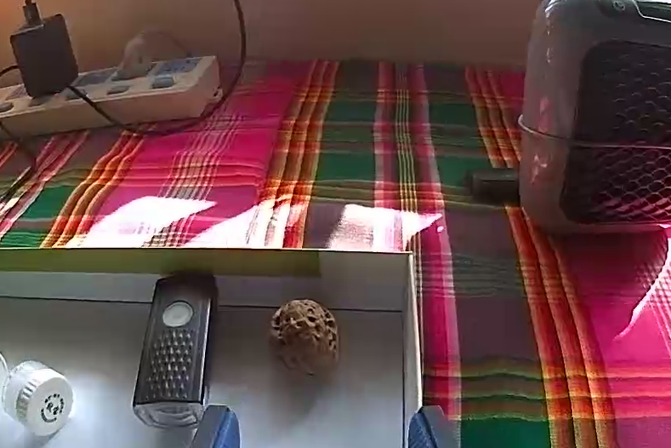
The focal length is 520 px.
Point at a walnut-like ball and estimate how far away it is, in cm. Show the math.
Position in the image: (305, 342)
Opposite edges: (304, 299), (304, 371)
Size in pixels = 371 - 299 = 72 px
True size ≈ 2.7 cm
Distance from the camera = focal length × true size / size in pixels = 520 × 2.7 / 72 = 19.5 cm
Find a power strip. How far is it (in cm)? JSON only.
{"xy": [178, 89], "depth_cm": 37.2}
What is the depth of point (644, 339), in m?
0.212
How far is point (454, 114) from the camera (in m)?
0.371
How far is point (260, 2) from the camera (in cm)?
42.7
